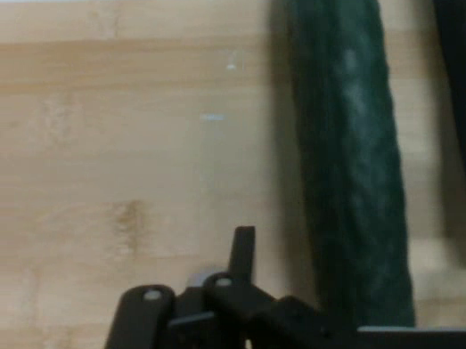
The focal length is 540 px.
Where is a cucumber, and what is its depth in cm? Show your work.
Pixel: (353, 190)
Edge pixels: (298, 134), (394, 124)
Span in pixels = √((394 − 298)² + (134 − 124)²) = 97 px
Actual span ≈ 3.6 cm
Distance from the camera = focal length × actual span / span in pixels = 540 × 3.6 / 97 = 20.0 cm
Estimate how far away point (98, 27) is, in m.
0.23
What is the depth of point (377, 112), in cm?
19.2
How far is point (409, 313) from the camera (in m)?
0.18
